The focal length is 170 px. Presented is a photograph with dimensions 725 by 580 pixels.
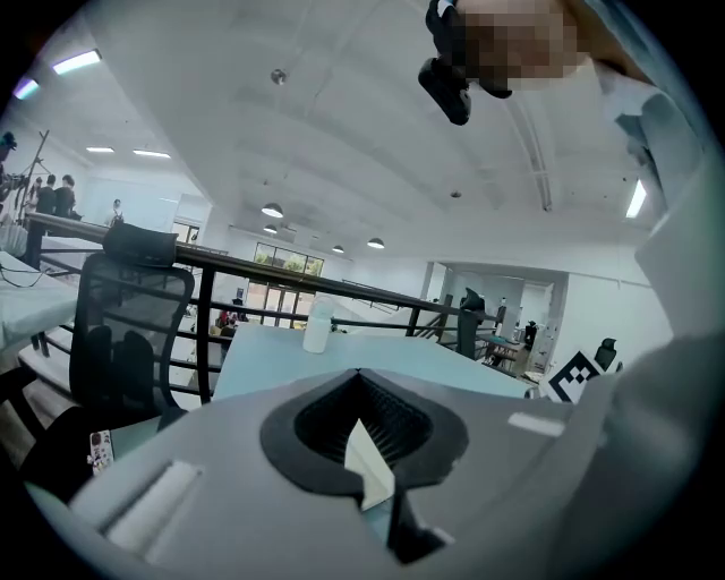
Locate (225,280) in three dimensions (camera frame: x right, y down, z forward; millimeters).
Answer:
(-4872, -216, 5412)

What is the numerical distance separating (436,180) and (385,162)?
3.978 feet

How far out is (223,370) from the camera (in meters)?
0.326

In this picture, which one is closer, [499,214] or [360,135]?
[360,135]

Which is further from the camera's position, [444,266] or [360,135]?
[444,266]

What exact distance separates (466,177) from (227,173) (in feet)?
17.856

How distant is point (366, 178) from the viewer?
3.791m

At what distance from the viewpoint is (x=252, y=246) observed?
536.7cm

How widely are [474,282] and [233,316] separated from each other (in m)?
8.403

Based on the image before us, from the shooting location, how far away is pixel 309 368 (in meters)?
0.468

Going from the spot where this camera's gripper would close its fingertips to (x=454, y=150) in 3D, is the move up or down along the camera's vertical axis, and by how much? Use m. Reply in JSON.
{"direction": "up", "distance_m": 2.466}

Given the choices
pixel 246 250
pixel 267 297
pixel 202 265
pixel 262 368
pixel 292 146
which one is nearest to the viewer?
pixel 262 368

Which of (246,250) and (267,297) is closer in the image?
(246,250)

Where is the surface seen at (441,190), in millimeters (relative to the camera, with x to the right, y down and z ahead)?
(2020, -2316, 3587)

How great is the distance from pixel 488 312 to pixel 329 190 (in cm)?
617.6

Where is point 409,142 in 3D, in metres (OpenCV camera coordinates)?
(0.928, -2.593, 2.461)

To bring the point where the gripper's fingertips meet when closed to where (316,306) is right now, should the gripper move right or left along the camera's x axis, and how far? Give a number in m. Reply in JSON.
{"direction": "left", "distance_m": 0.150}

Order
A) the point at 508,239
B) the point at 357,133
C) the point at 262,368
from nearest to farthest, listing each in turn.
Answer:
the point at 262,368, the point at 357,133, the point at 508,239

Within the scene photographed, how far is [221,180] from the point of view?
296.5cm

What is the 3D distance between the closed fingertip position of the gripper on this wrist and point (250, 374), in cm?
40.5

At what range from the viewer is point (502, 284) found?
14.827 ft

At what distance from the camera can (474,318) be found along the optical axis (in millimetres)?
1357

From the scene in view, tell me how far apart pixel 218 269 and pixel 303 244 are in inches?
228.15

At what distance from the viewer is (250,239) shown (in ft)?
17.463

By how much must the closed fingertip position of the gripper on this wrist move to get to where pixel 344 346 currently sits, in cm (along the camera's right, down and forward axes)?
(-6.4, 20.8, 60.9)

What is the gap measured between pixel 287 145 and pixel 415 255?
4.646 metres

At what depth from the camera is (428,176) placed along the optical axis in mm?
3214
